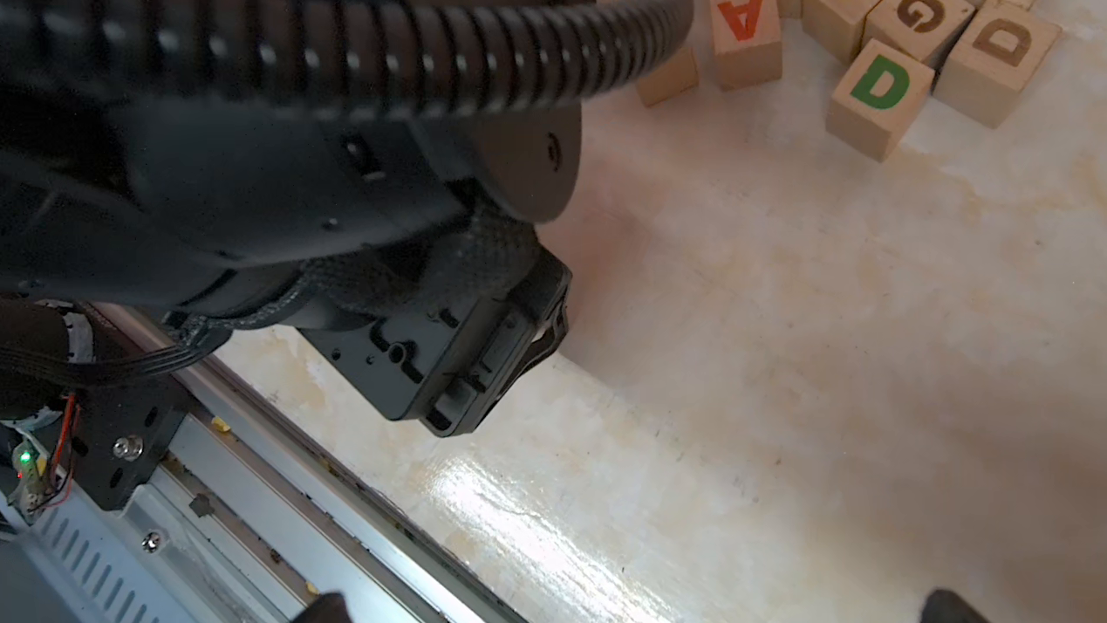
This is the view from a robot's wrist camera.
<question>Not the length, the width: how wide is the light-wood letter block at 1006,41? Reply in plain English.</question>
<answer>The light-wood letter block at 1006,41 measures 3.0 cm across.</answer>
